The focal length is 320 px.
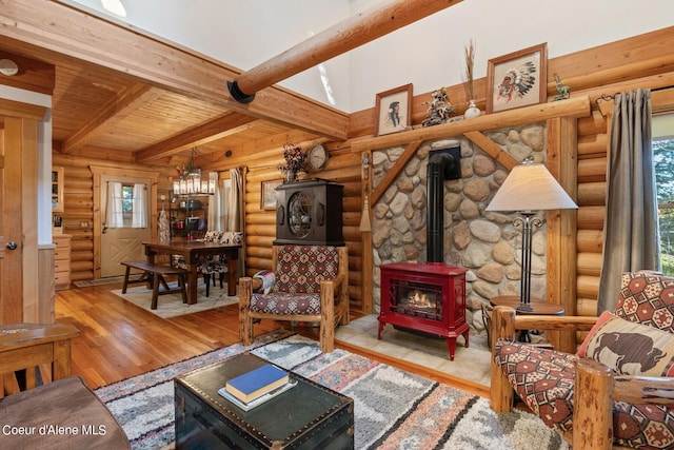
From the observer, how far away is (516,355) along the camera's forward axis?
162 centimetres

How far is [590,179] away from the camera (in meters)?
2.68

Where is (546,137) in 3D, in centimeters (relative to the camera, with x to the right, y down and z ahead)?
(178, -74, 271)

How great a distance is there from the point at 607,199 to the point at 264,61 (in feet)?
10.1

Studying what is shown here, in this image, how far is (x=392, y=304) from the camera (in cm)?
296

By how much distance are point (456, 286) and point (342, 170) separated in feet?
7.70

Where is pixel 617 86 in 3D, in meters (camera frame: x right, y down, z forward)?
(2.18, -1.07, 2.47)

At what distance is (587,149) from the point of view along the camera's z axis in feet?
8.71

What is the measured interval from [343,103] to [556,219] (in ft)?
9.24

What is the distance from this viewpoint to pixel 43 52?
2072mm

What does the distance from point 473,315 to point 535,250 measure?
857mm

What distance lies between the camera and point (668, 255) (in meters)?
2.50

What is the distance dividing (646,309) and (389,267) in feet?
5.74

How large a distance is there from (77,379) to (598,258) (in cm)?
351

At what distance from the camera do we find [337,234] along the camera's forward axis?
12.9 ft

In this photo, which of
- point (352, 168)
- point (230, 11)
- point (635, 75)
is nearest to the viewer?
point (635, 75)

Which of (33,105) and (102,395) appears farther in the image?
(33,105)

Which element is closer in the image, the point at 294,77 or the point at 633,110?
the point at 633,110

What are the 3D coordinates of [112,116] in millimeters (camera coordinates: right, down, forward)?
(-2741, -1322, 3879)

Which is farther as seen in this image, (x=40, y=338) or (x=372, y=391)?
(x=372, y=391)

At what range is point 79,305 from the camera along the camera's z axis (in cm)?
435

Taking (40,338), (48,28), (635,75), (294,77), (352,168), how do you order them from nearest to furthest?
(40,338), (48,28), (635,75), (294,77), (352,168)

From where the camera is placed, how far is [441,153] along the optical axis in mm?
3238
